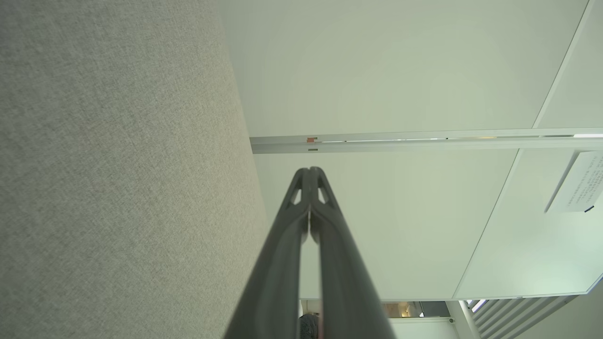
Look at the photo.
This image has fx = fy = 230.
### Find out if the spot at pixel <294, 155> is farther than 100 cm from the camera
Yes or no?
no

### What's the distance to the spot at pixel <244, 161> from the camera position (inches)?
16.2 in

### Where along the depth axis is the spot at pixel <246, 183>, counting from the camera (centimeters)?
42.1 cm

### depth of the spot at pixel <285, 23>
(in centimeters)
62.9 cm

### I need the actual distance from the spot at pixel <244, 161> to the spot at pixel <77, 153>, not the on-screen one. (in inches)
10.9 in

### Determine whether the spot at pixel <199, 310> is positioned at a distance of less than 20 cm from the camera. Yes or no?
no

